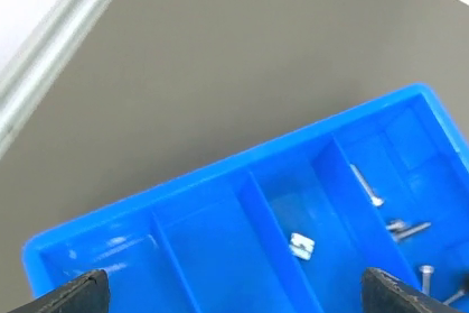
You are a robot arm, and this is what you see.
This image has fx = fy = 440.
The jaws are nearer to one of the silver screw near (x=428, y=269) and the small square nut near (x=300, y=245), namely the small square nut.
